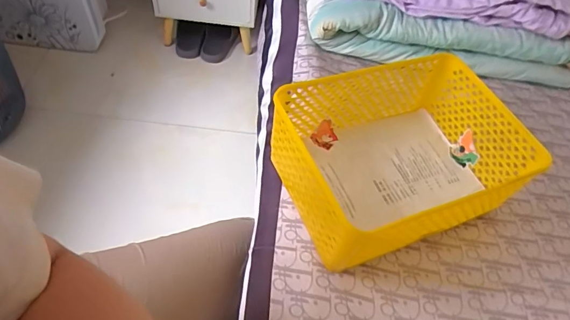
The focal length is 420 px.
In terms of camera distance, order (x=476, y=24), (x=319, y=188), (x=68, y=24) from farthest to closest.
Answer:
(x=68, y=24)
(x=476, y=24)
(x=319, y=188)

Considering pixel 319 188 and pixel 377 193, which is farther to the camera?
pixel 377 193

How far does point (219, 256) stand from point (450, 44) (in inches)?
19.45

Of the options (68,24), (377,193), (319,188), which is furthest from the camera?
(68,24)

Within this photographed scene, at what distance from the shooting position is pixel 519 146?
514 millimetres

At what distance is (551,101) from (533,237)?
279 mm

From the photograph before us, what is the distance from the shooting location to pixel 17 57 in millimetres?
1313

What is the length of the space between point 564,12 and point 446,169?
31.1 cm

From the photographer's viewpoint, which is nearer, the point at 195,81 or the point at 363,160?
the point at 363,160

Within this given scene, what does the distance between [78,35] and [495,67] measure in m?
1.195

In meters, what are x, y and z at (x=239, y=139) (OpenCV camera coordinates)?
(-0.136, -0.060, 1.258)

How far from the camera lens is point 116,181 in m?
1.314

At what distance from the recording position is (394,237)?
0.435 meters

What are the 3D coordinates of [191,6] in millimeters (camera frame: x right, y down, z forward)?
(-293, -480, 1313)

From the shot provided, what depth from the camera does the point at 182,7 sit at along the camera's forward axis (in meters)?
1.313

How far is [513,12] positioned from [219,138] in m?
0.839

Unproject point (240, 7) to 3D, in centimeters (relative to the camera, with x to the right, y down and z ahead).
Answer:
(-14.3, -48.6, 134.2)

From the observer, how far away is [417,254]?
1.681ft

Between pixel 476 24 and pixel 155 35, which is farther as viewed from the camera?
pixel 155 35

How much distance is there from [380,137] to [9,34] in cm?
128.5

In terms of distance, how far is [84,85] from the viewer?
4.372 ft

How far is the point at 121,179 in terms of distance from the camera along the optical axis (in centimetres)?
131.3

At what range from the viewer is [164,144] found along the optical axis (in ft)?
4.201
